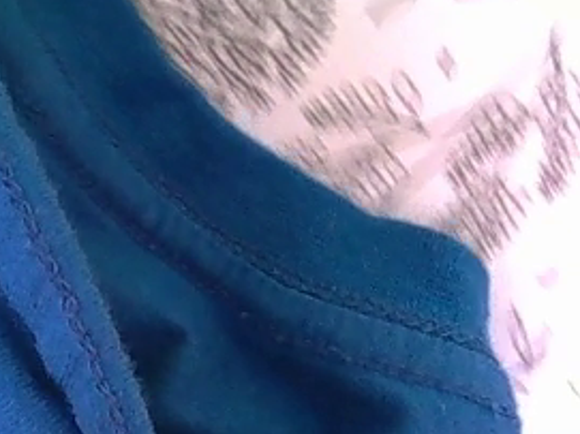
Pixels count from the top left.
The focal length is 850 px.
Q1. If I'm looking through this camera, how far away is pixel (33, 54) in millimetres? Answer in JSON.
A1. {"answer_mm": 130}

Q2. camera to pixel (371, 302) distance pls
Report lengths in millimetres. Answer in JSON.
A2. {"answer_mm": 128}

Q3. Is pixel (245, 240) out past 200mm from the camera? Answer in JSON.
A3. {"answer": false}

